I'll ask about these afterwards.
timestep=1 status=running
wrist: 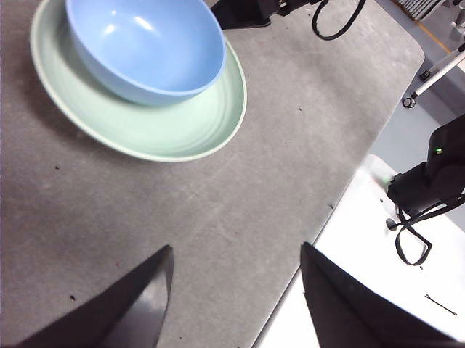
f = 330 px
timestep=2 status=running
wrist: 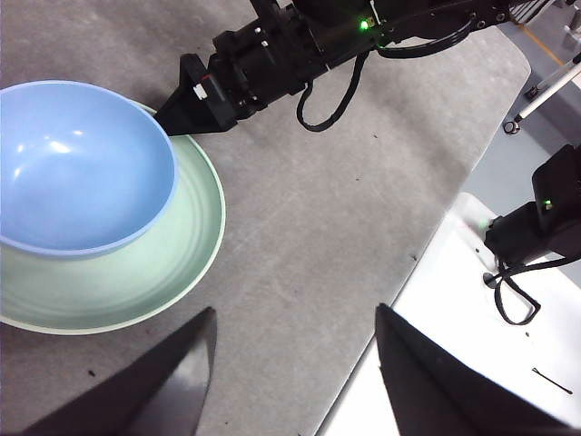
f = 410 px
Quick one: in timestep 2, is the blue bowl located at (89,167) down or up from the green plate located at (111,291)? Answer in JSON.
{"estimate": "up"}
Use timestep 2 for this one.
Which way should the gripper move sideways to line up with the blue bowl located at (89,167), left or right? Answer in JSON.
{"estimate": "left"}
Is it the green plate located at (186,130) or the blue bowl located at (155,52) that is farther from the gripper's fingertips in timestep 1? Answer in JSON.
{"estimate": "blue bowl"}
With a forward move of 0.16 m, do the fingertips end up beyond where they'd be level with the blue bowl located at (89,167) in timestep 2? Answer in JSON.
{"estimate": false}
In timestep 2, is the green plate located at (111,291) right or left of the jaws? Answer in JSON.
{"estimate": "left"}
